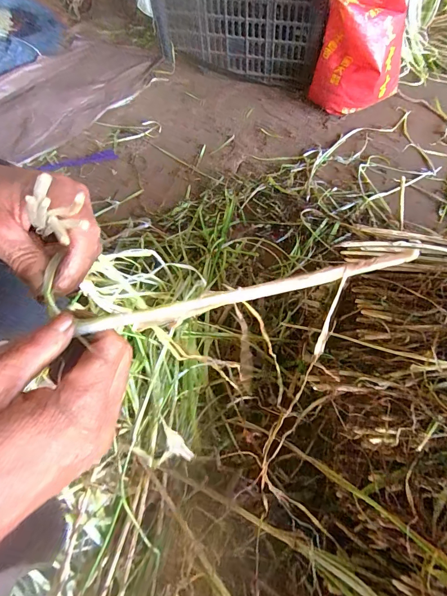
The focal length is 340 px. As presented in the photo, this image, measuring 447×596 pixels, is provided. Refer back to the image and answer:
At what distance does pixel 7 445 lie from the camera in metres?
0.171

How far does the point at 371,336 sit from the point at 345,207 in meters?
0.424

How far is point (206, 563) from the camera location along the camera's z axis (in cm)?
38.9

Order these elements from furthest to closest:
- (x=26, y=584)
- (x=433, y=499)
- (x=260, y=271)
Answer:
(x=260, y=271), (x=26, y=584), (x=433, y=499)

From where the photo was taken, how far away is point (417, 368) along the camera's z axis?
35.8 centimetres

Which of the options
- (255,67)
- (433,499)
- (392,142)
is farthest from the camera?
(255,67)

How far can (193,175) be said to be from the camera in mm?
789

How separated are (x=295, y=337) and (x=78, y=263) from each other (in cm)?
41.9

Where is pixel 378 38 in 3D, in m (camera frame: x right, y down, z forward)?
(0.385, -0.648, 0.718)

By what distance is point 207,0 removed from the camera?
82.6cm

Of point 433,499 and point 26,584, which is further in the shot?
point 26,584

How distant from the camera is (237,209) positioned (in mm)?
732

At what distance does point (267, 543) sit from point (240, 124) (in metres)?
0.895

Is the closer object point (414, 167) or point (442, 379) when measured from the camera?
point (442, 379)

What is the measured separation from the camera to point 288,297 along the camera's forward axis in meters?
0.594

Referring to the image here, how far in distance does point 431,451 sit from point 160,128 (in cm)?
90.3

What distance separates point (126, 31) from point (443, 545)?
1.622 meters

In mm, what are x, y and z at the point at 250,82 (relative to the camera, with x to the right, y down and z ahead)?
(85, -686, 972)

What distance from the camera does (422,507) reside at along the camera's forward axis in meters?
0.336

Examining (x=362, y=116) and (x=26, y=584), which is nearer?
(x=26, y=584)

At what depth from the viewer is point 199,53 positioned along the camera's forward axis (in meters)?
0.960

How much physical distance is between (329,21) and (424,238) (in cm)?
74.4

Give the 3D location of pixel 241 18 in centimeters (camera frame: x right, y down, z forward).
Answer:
(4.9, -78.8, 83.5)
